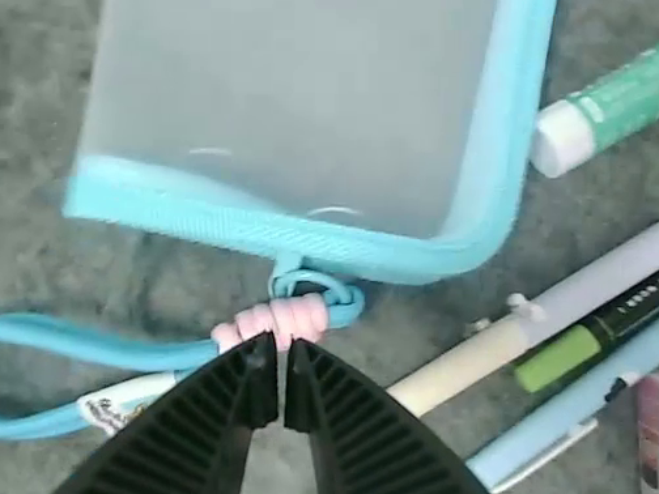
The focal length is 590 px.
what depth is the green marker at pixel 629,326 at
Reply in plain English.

About 18 cm from the camera.

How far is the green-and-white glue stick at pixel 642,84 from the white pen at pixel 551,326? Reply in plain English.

Just about 8 cm.

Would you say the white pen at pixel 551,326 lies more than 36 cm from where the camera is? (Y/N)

N

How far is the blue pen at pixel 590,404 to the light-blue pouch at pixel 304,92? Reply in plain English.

Estimated: 13 cm.

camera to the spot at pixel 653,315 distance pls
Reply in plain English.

18 cm from the camera.

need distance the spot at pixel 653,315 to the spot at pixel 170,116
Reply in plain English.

roughly 16 cm

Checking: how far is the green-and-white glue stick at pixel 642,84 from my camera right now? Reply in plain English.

Maybe 18 cm.

